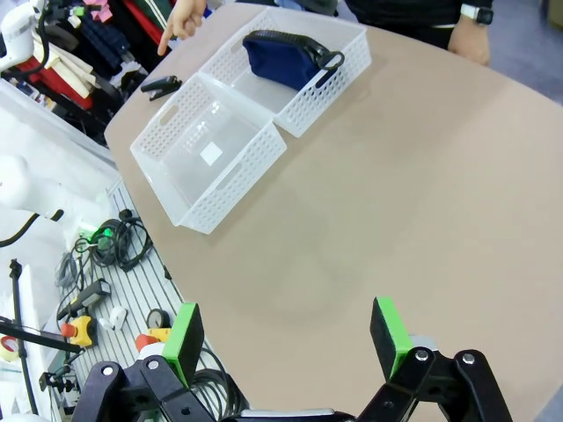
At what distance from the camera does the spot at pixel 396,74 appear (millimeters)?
roughly 463 mm
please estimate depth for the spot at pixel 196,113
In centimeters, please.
roughly 65.2 cm
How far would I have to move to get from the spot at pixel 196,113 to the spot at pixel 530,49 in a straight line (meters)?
roughly 1.855 m
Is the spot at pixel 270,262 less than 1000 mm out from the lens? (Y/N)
Y
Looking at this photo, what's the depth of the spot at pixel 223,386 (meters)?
roughly 0.517 m
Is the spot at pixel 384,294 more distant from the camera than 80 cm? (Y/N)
N
